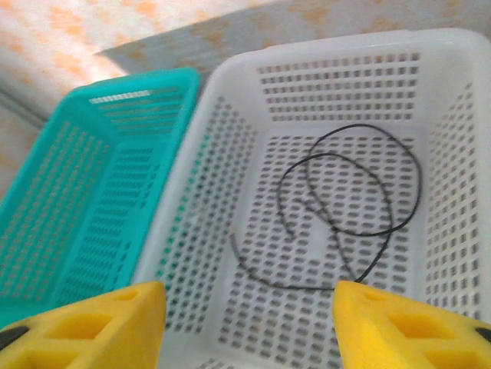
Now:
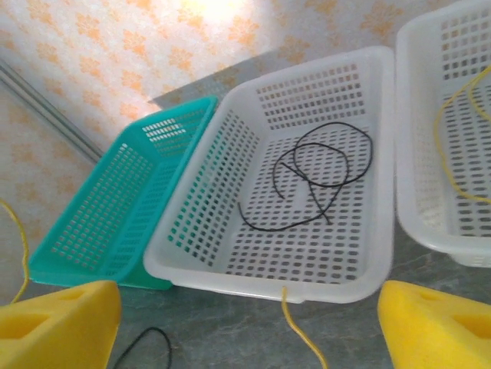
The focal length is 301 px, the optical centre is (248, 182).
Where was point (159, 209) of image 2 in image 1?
[123, 280]
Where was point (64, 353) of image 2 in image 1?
on the gripper
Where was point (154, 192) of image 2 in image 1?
[114, 188]
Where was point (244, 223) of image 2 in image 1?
[240, 265]
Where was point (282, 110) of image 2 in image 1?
[293, 99]
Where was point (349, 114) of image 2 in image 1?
[388, 117]
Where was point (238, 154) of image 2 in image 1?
[230, 164]
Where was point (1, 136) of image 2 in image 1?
out of view
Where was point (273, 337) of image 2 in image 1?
out of view
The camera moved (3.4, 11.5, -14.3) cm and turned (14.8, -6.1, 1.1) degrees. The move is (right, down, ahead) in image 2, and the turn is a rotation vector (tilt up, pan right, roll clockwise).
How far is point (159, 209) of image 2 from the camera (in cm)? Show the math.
Same point in image 1: (123, 280)
Lens distortion: small
With the camera's turn undone = (123, 280) rotated by (-14.8, 6.1, -1.1) degrees = (149, 372)
Shift in y = 372 - 209 = 163 px
Pixels from centre = 372 - 182 = 190 px
Depth = (focal length * move down - pixels from centre * move ahead) / shift = (301 * 11.5 - 190 * (-14.3)) / 163 = (3461.5 - (-2717)) / 163 = 6178.5 / 163 = 37.9 cm
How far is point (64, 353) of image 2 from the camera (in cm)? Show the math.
Same point in image 1: it moves with the camera, so can't triangulate
Depth ~ 6.8 cm
